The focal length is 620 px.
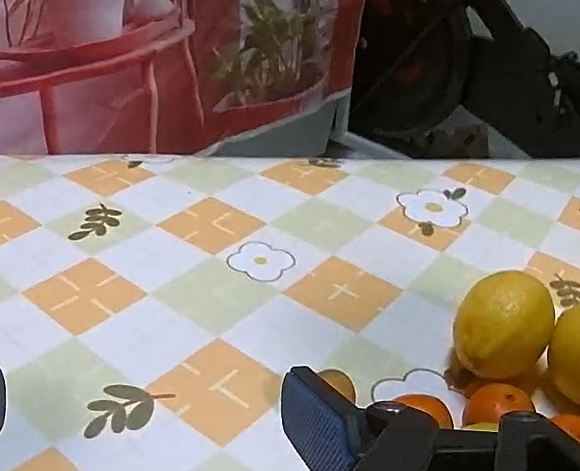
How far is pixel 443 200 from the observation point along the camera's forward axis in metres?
0.494

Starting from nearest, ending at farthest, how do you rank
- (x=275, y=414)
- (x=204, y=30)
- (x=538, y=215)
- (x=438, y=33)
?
(x=275, y=414) < (x=538, y=215) < (x=204, y=30) < (x=438, y=33)

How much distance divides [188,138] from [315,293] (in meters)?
0.766

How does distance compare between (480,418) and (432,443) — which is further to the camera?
(480,418)

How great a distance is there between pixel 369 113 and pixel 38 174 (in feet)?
3.842

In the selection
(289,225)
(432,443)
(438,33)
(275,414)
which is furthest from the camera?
(438,33)

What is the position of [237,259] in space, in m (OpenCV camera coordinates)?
(-0.034, 0.015, 0.407)

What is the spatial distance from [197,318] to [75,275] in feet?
0.286

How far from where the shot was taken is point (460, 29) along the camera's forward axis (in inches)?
51.84

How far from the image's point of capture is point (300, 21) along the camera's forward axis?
1212 millimetres

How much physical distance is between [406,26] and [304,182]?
3.322 ft

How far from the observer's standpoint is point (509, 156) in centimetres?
148.2

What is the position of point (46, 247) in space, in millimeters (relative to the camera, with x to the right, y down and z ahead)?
(-163, 8, 397)

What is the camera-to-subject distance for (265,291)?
15.01 inches

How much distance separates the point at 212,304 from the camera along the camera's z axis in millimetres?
368

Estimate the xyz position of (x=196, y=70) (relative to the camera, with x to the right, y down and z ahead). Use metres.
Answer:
(-0.156, -0.286, 1.044)

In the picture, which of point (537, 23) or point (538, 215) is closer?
point (538, 215)

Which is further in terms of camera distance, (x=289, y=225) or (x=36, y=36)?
(x=36, y=36)

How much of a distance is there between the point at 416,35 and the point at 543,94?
0.325 metres

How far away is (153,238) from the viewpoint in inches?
16.48

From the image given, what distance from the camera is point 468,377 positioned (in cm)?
33.5

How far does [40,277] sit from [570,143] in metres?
1.213

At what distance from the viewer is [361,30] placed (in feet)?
4.782
